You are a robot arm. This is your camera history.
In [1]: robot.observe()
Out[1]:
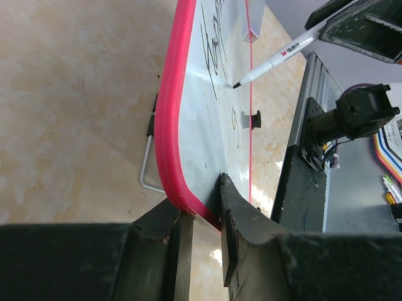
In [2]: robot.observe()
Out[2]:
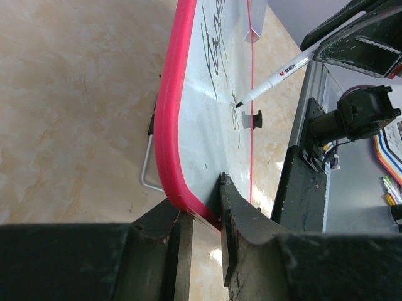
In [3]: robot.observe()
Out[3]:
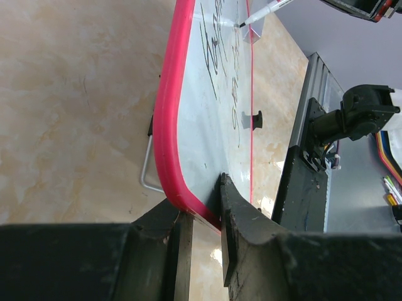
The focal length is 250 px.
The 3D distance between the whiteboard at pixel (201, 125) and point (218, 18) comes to 0.09 meters.
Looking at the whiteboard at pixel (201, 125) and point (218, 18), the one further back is point (218, 18).
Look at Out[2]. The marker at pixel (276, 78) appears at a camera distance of 0.22 meters.
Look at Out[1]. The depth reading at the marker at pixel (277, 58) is 0.20 meters.
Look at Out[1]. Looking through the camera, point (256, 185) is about 0.38 meters away.
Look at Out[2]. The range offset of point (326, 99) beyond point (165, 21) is 0.31 meters.
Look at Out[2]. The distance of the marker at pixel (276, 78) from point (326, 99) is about 0.52 meters.
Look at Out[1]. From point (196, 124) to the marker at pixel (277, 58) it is 0.13 meters.
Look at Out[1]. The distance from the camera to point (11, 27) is 0.22 meters.
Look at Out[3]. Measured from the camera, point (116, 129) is 0.26 meters away.
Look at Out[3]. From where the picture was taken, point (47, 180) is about 0.20 meters away.
